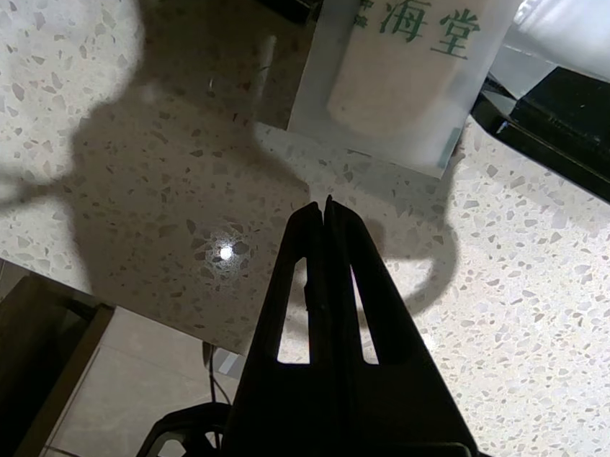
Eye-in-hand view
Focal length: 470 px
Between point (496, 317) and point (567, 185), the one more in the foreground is point (567, 185).
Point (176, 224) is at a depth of 6.5 inches.
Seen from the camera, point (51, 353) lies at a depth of 43.7 inches.
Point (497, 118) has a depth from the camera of 3.9 inches.
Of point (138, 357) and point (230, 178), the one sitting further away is point (138, 357).
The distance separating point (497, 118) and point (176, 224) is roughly 4.3 inches.
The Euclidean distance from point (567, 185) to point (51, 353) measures 48.4 inches.
